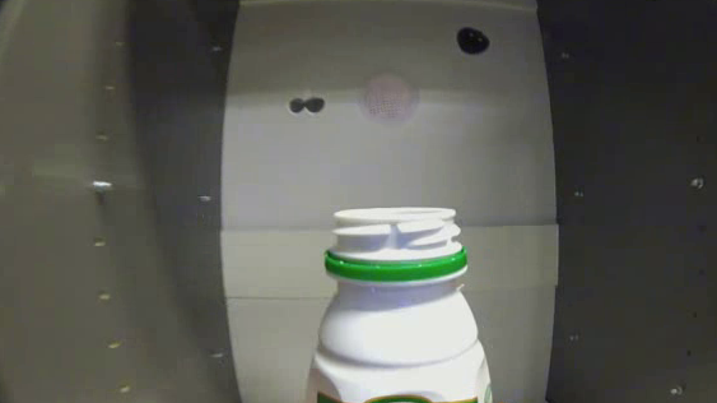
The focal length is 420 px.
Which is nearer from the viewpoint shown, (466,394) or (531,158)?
(466,394)

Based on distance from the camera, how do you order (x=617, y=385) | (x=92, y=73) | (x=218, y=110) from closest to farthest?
1. (x=92, y=73)
2. (x=617, y=385)
3. (x=218, y=110)

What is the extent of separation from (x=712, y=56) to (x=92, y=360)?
41.4 cm

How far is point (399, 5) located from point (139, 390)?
1.648 feet

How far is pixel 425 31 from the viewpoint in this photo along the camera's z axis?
1.444 feet

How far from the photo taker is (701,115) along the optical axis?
19.2 centimetres

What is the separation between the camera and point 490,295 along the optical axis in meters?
0.413

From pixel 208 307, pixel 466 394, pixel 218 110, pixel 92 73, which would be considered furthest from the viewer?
pixel 218 110

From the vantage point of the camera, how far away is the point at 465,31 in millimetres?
442

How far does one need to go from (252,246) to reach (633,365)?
381mm

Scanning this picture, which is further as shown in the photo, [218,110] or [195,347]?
[218,110]

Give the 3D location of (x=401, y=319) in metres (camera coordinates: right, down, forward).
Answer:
(0.010, 0.033, 0.097)

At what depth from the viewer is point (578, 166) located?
0.373 m

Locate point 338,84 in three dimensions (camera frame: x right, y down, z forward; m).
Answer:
(-0.024, -0.145, 0.431)

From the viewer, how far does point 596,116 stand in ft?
1.090

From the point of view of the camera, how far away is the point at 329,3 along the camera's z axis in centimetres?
43.9

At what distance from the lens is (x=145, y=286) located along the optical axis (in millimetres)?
240

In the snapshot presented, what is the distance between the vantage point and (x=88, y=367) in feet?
0.522

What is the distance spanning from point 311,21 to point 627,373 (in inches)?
20.61

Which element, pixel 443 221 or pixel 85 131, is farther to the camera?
pixel 85 131

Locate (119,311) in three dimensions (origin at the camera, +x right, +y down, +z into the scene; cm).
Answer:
(-14.2, 7.0, 20.2)

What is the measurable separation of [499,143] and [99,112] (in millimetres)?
388

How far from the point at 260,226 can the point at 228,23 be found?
0.259m
